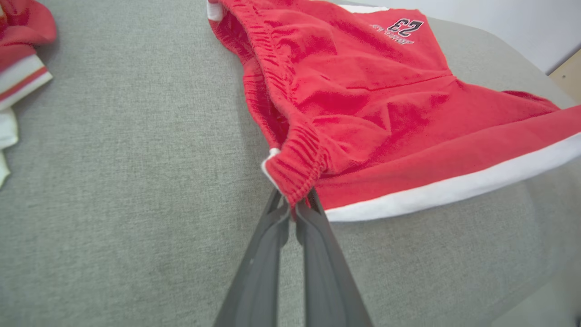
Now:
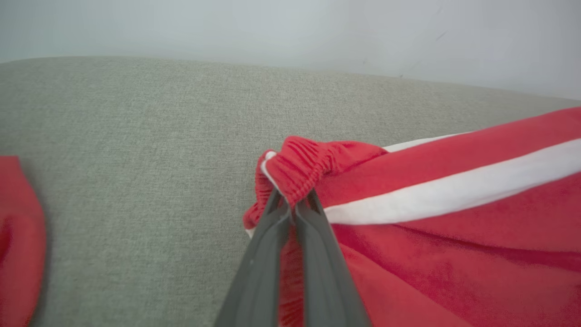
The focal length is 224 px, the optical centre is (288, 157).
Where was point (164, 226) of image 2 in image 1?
[136, 20]
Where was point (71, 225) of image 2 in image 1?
[70, 20]
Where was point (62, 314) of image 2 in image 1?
[72, 49]
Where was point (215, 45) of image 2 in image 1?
out of view
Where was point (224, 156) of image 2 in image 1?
[173, 0]
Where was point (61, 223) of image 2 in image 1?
[62, 20]
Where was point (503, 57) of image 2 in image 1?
out of view
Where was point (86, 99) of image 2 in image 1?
out of view
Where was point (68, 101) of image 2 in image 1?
out of view
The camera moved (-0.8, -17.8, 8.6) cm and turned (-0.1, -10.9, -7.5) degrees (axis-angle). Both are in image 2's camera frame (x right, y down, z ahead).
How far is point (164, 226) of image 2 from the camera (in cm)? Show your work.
In image 1: (136, 20)
Lens distortion: small
With the camera's turn undone = (136, 20) rotated by (0.1, 10.9, 7.5) degrees = (208, 18)
Parallax in y = 18 - 226 = -208 px
Pixels from centre = 18 - 157 = -139 px
Depth = (focal length * move down - pixels from centre * move ahead) / parallax = (224 * (-17.8) - (-139) * 8.6) / (-208) = (-3987.2 - (-1195.4)) / (-208) = -2791.8 / (-208) = 13.4 cm
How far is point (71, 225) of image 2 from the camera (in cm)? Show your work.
In image 1: (70, 20)
Lens distortion: too large to triangulate
Depth by eye: about 12.4 cm
